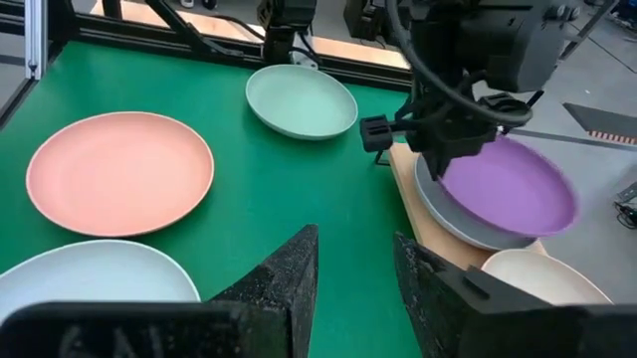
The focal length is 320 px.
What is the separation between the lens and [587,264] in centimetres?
168.8

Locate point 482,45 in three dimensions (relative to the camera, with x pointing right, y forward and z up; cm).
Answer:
(13.2, 25.9, 10.9)

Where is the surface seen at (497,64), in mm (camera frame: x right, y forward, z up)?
(141, 255, 92)

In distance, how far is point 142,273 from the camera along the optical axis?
0.321 meters

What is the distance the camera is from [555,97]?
2.903 m

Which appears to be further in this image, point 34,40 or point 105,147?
point 34,40

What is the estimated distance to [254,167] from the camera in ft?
1.509

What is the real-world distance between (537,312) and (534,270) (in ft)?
1.297

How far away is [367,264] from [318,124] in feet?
0.826

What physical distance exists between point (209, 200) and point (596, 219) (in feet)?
7.900

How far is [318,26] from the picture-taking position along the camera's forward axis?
2.713m

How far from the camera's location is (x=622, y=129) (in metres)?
2.811

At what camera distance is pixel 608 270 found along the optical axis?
169.6 centimetres

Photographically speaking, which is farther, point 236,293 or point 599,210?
point 599,210

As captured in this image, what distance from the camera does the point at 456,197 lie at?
15.67 inches

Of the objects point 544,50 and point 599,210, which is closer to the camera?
point 544,50

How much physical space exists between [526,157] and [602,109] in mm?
3481

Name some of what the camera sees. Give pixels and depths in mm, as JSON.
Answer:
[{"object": "pale plate", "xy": [542, 274], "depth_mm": 362}]
